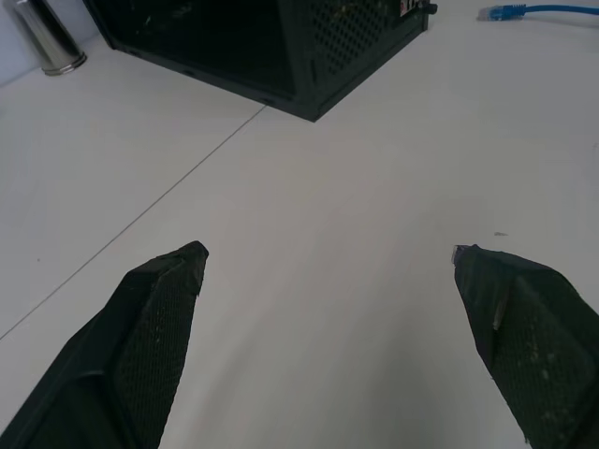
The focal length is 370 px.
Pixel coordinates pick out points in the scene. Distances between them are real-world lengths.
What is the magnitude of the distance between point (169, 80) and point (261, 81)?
15.6 cm

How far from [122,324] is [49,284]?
24.6 centimetres

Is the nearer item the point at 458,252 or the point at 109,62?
the point at 458,252

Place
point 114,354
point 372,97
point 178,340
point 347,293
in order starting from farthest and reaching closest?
point 372,97 > point 347,293 > point 178,340 > point 114,354

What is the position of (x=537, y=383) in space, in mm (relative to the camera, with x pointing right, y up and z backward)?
(44, -29, -67)

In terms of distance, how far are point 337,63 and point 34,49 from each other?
433 mm

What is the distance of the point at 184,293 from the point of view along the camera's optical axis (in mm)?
88

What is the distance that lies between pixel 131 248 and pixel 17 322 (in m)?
0.087

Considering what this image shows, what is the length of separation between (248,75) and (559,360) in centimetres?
33.0

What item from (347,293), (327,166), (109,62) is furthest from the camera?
(109,62)

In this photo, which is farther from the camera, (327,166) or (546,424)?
(327,166)

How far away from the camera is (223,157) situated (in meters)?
0.313

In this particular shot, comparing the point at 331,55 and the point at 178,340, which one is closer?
the point at 178,340

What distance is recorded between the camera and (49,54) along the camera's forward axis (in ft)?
1.593

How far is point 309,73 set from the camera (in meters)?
0.285

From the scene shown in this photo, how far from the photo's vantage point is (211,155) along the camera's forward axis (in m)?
0.318

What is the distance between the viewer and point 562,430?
6.1cm

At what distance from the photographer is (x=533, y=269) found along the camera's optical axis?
7.4 cm

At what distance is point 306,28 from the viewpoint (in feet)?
0.860

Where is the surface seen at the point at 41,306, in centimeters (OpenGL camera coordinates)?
(-17.7, -5.4, -24.9)

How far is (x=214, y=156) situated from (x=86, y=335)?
26.9cm

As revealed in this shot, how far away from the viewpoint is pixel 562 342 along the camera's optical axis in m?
0.061

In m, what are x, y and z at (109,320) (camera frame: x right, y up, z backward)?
(-0.033, -0.016, -0.064)
